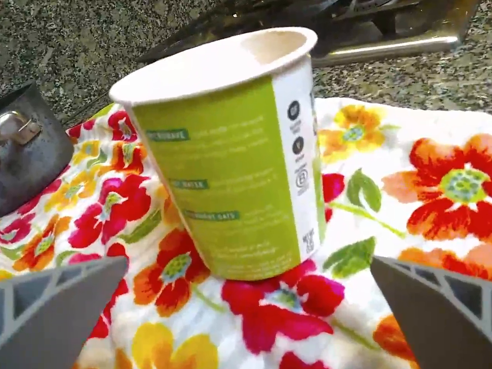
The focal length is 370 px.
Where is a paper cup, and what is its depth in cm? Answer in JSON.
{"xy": [222, 115], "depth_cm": 12.3}
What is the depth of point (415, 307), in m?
0.089
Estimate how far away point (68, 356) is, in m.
0.084
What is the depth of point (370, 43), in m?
0.342
